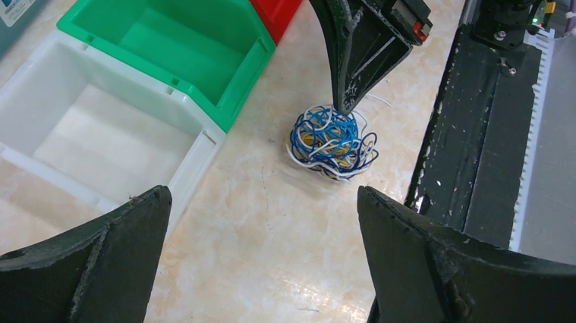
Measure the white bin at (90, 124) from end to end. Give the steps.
Actual size ≈ 18.4 cm
Edge pixels: (9, 80), (198, 182)
Size in pixels = √((198 - 9)² + (182 - 80)²) = 215 px
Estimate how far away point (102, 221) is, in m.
0.10
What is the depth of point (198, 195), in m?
0.34
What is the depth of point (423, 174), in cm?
37.9
